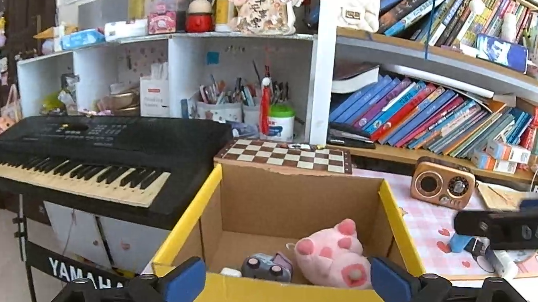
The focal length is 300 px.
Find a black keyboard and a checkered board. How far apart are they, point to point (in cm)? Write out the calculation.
Black keyboard: at (139, 170), depth ≈ 57.8 cm
Checkered board: at (242, 151), depth ≈ 63.5 cm
Gap in the image plane ≈ 22.0 cm
Depth gap = 63.5 - 57.8 = 5.7 cm
Total distance = √(gap in the image plane² + depth gap²) = √(22.0² + 5.7²) = 22.7 cm
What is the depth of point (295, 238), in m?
0.45
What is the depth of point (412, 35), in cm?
64.4
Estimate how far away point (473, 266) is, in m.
0.41
